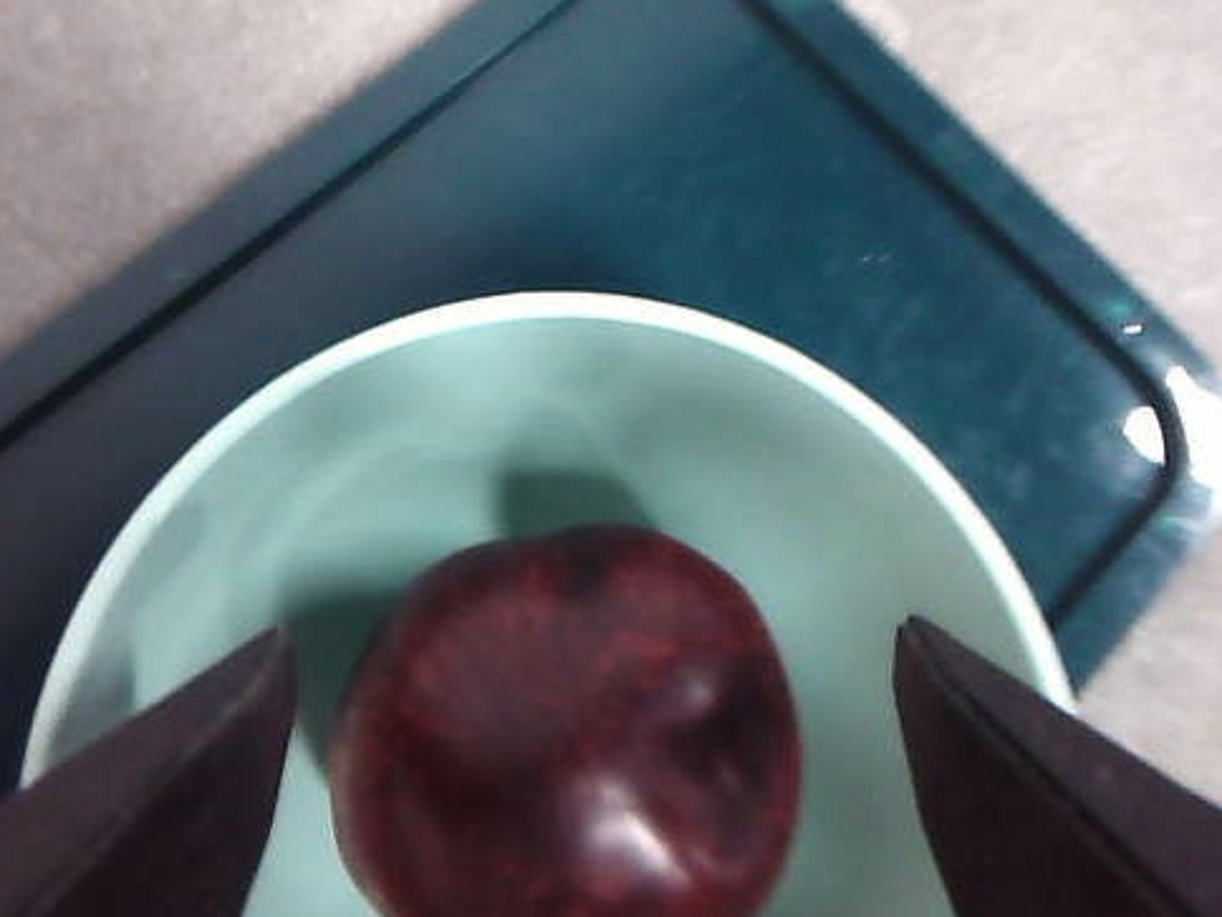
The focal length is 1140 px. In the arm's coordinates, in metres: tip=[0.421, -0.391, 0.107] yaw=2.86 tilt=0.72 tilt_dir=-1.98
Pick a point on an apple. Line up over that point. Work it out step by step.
Apple: at (566, 738)
Where the gripper would land: (600, 665)
Gap right in the image ≈ -0.004 m
Gap up in the image ≈ -0.007 m
Image right, in the arm's axes = (cos(yaw), sin(yaw)) = (cos(2.86), sin(2.86)) = (-0.961, 0.278)
Image up, in the arm's axes = (-sin(yaw), cos(yaw)) = (-0.278, -0.961)
Move = gap right × image right + gap up × image up = -0.004 × (-0.961, 0.278) + (-0.007) × (-0.278, -0.961) = (0.006, 0.006) m
Target = tip + move = (0.421, -0.391) + (0.006, 0.006) = (0.427, -0.385) m
Length of the move = √(0.006² + 0.006²) = 0.008 m
Lined up before moving (within 0.02 m)? 0.008 < 0.02, so yes
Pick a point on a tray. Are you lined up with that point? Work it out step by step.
Tray: at (657, 114)
Where the gripper would land: (600, 665)
Gap right in the image ≈ 0.018 m
Gap up in the image ≈ 0.110 m
Image right, in the arm's axes = (cos(yaw), sin(yaw)) = (cos(2.86), sin(2.86)) = (-0.961, 0.278)
Image up, in the arm's axes = (-sin(yaw), cos(yaw)) = (-0.278, -0.961)
Move = gap right × image right + gap up × image up = 0.018 × (-0.961, 0.278) + 0.110 × (-0.278, -0.961) = (-0.048, -0.101) m
Target = tip + move = (0.421, -0.391) + (-0.048, -0.101) = (0.373, -0.492) m
Length of the move = √((-0.048)² + (-0.101)²) = 0.112 m
Lined up (within 0.02 m)? 0.112 ≥ 0.02, so no
